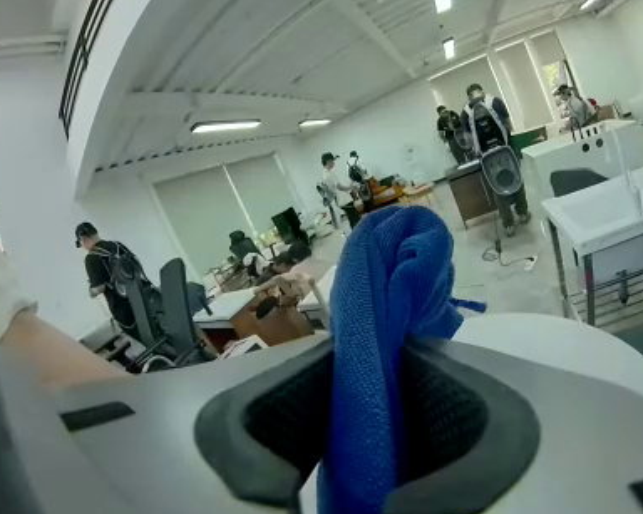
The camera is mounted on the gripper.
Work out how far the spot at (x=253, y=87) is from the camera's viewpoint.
301.5 cm
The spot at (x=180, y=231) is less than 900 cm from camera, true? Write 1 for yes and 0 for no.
1
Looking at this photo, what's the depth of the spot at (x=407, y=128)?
418.1 cm
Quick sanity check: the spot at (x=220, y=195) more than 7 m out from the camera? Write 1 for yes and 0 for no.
0
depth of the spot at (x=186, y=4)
118.8 cm
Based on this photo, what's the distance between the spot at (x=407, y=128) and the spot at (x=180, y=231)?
452.0 cm
